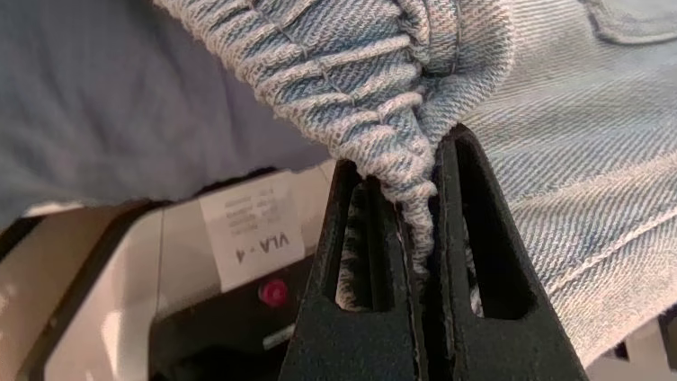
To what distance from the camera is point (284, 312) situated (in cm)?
54.7

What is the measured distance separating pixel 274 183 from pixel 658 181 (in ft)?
1.288

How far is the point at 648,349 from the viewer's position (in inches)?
16.80

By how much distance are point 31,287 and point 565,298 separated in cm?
60.9

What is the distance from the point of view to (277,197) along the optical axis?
0.528 meters

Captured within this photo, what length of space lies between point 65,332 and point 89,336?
1.8cm

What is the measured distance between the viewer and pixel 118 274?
0.464 m

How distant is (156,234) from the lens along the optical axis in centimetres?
47.5

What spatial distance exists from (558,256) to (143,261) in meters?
0.390

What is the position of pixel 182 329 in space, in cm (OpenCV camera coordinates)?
(-13.0, 11.5, 49.8)

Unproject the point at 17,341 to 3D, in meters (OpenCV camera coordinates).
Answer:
(-0.332, 0.155, 0.620)

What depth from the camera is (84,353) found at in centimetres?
47.5

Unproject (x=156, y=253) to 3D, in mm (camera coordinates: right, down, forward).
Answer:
(-146, 50, 477)

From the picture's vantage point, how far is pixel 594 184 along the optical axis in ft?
0.500

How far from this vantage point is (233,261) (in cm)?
51.2

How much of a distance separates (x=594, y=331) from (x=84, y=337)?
420mm

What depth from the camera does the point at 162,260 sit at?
0.479 metres

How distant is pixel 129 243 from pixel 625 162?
395 mm
